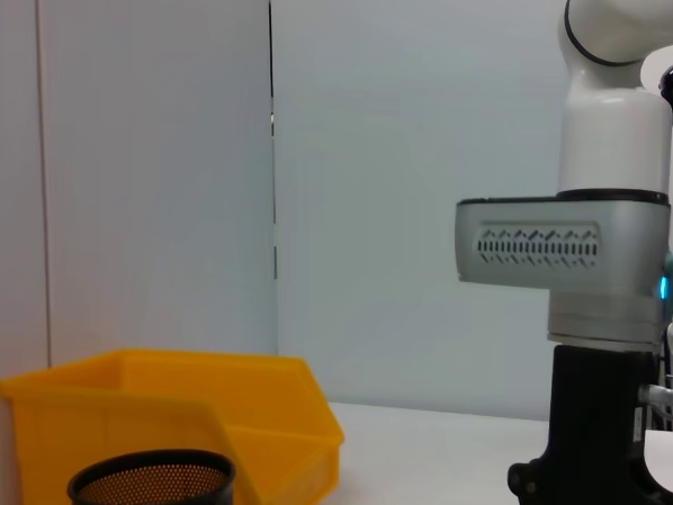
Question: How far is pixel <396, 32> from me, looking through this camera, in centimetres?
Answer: It's 83.8 centimetres away.

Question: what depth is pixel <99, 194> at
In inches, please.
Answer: The depth is 23.4 inches.

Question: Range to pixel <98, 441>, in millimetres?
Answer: Somewhere near 463 millimetres.

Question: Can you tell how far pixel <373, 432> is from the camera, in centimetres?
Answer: Depth: 73.7 centimetres.

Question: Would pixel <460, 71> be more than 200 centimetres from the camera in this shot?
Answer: No

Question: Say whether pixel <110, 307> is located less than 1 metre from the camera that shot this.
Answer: Yes

